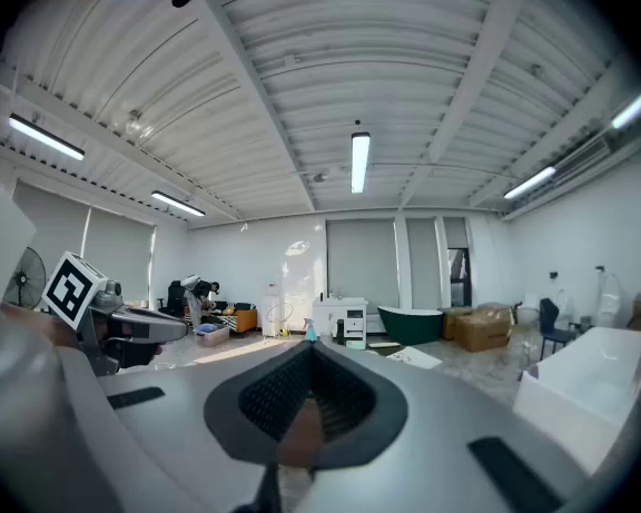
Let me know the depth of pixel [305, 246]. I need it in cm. 370.5 centimeters
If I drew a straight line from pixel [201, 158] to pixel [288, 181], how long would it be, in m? 1.418 meters
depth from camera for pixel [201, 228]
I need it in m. 4.159 meters
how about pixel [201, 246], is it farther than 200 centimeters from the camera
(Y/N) Y
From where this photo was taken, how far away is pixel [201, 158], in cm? 185.8 centimeters
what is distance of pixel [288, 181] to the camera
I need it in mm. 2736 millimeters
